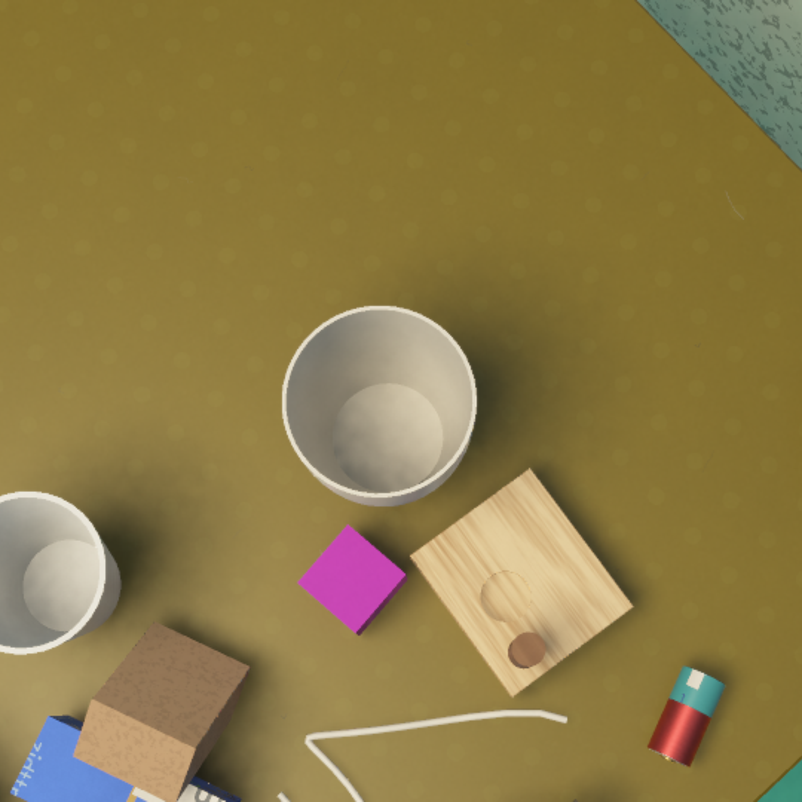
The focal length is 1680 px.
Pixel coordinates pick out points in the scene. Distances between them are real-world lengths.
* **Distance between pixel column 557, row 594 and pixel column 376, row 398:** 15.6 cm
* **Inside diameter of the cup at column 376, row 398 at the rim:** 9.5 cm
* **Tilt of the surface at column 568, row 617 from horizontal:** 0 degrees
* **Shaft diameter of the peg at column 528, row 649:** 1.8 cm
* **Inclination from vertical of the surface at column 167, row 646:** 36 degrees
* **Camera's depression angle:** 80 degrees
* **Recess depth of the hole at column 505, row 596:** 0.5 cm
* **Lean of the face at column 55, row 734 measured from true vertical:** 90 degrees
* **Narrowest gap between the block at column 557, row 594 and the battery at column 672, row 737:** 4.3 cm
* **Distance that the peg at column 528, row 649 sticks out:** 5.9 cm
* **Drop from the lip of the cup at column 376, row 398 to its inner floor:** 12.2 cm
